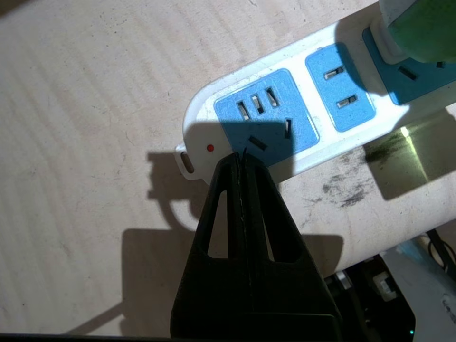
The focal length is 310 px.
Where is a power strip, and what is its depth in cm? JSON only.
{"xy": [317, 99], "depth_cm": 13.0}
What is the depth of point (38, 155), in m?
0.176
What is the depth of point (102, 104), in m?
0.174
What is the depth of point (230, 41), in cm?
16.7
